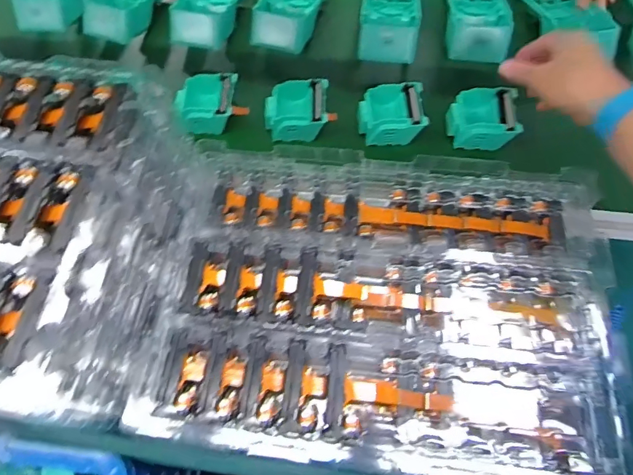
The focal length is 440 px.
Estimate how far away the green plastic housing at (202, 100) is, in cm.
59.9
